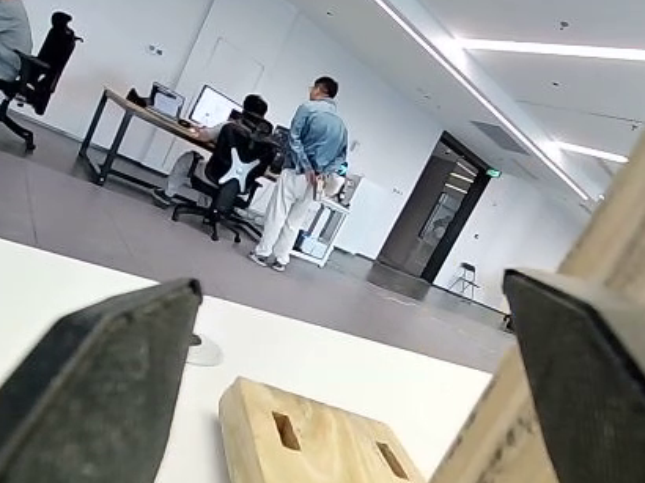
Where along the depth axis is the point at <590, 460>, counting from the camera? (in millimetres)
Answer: 66 millimetres or so.
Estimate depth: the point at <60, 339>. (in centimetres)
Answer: It's roughly 6.2 centimetres from the lens.
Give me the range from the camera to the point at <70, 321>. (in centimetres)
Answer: 6.5 centimetres from the camera.
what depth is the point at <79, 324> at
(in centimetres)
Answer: 6.5 centimetres.
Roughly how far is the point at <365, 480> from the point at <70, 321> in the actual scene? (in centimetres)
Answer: Close to 25.9 centimetres.
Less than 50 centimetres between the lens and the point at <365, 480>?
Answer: yes
